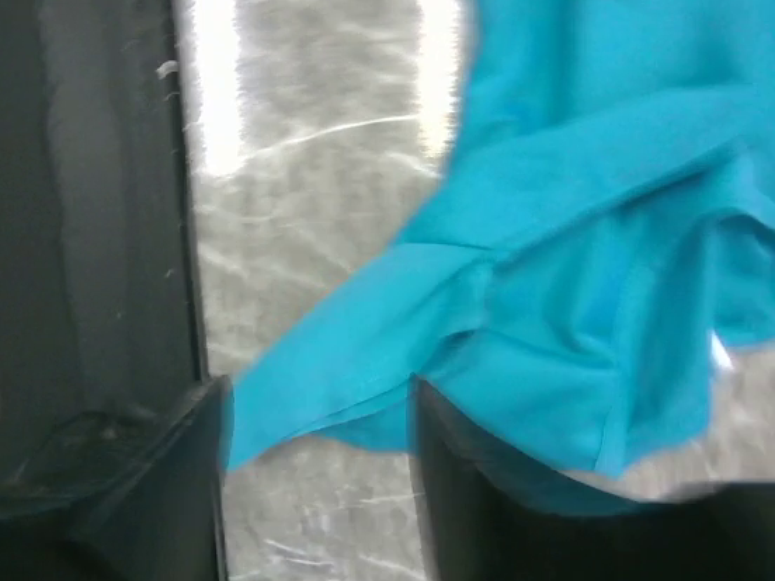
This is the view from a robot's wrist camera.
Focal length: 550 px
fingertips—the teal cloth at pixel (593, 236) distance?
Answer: 19.7 centimetres
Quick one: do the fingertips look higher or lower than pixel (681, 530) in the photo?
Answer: higher
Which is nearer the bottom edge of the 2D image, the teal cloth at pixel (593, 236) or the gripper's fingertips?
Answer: the gripper's fingertips
